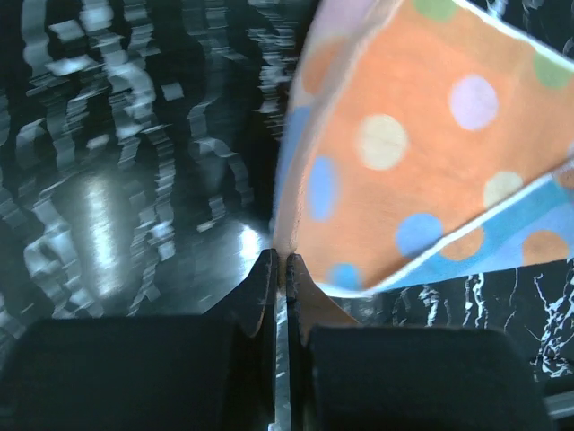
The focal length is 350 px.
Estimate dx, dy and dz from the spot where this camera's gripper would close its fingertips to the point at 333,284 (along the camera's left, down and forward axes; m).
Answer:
(-0.038, 0.034, 0.136)

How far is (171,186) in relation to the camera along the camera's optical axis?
0.247m

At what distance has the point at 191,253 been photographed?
25.8 cm

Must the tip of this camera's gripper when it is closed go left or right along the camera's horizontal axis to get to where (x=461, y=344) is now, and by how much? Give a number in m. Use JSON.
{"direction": "right", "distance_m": 0.018}

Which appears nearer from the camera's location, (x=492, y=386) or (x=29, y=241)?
(x=492, y=386)

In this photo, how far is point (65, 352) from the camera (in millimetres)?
32

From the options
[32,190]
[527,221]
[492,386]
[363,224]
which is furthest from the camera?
[527,221]

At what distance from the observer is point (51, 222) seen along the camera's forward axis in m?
0.232

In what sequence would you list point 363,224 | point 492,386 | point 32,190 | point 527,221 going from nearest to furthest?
1. point 492,386
2. point 32,190
3. point 363,224
4. point 527,221

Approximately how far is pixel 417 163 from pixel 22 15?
290 millimetres

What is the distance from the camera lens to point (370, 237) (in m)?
0.289

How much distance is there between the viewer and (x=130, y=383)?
3.0 cm

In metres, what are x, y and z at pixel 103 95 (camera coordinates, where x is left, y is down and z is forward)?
(0.121, -0.081, 0.227)

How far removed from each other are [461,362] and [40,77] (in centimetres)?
27.2

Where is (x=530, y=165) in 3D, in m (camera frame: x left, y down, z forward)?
(-0.224, -0.049, 0.320)

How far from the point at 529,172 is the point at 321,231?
0.210 m

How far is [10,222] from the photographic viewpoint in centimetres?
22.6

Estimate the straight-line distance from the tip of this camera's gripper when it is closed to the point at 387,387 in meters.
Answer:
0.112

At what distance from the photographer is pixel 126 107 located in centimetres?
23.1

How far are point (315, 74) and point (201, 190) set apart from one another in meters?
0.120

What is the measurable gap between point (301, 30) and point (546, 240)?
294mm

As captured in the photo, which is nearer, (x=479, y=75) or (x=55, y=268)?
(x=55, y=268)

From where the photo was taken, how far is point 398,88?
0.274m

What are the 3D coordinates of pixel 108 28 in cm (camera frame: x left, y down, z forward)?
(11.5, -12.2, 22.1)

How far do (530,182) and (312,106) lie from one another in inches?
8.74

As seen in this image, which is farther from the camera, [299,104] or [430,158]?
[430,158]

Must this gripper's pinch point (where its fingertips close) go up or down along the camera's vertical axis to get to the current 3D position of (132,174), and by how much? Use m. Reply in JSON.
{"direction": "up", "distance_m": 0.050}
